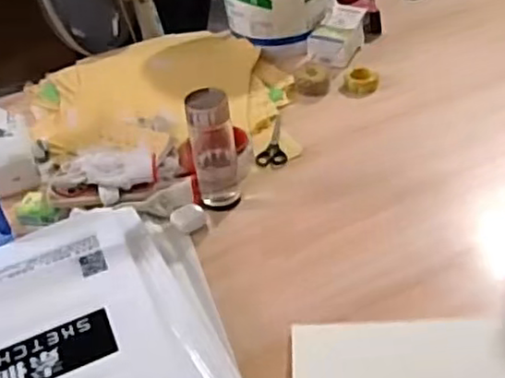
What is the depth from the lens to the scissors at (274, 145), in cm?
115.0
